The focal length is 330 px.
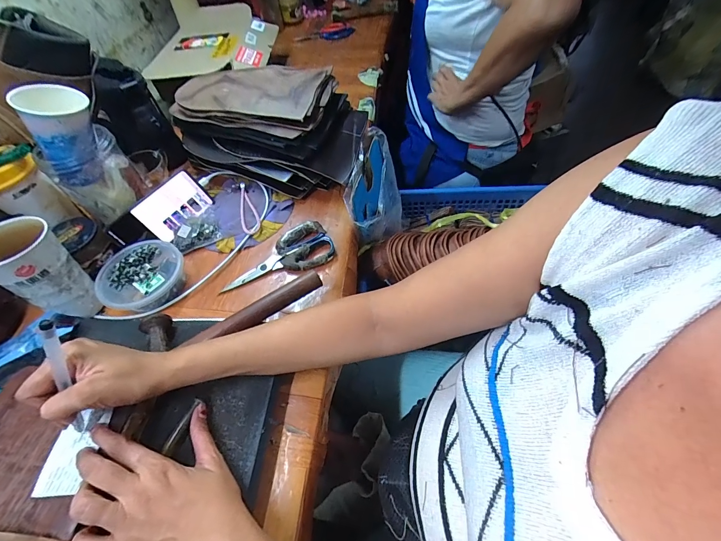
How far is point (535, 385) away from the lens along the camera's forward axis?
237 millimetres

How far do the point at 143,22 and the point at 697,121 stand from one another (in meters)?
1.39

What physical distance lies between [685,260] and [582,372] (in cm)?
8.3

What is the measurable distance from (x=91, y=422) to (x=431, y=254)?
0.50m

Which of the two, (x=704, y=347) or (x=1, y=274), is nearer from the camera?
(x=704, y=347)

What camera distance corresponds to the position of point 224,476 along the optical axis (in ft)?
1.00

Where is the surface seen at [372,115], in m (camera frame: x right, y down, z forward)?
(0.030, -0.377, 0.805)

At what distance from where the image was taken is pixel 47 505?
0.943 feet

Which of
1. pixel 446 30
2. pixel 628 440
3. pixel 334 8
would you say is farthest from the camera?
pixel 334 8

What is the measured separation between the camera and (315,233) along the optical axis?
537 mm

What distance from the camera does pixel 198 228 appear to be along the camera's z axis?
54.6cm

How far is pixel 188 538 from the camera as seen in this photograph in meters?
0.27

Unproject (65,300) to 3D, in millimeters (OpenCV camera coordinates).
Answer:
(-392, 39, 439)

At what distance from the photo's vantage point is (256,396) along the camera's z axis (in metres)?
0.37

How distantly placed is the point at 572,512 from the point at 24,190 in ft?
2.36

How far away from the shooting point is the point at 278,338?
1.151ft

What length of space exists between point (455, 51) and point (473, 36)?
0.05 meters

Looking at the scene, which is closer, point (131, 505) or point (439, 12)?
point (131, 505)

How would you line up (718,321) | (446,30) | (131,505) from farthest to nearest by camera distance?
(446,30), (131,505), (718,321)

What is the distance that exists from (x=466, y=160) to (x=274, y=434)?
0.76 m

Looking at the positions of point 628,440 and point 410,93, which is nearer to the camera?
point 628,440

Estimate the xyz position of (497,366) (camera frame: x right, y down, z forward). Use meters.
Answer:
(0.114, 0.080, 0.277)

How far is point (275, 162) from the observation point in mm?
570
